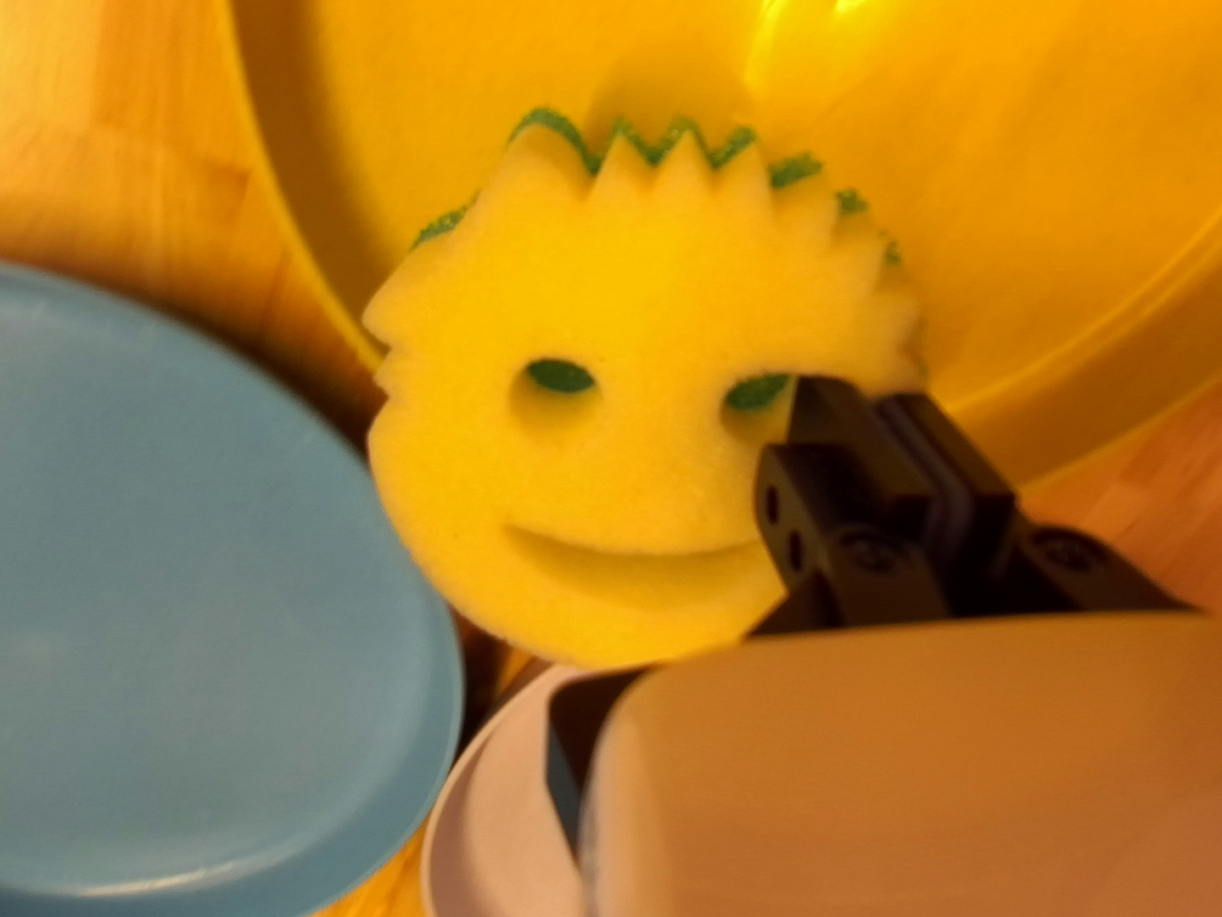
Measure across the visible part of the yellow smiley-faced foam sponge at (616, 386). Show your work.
Real span ≈ 9.3 cm
Endpoints: (466, 614), (765, 162)
Apparent span = √((765 − 466)² + (614 − 162)²) = 542 px
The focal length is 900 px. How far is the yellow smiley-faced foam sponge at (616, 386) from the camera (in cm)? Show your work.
Depth = focal length × real span / apparent span = 900 × 9.3 / 542 = 15.4 cm
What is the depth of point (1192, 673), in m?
0.07
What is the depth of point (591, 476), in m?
0.16
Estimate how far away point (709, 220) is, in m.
0.14
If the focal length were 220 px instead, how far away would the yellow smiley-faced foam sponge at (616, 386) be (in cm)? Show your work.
Depth = focal length × real span / apparent span = 220 × 9.3 / 542 = 3.8 cm
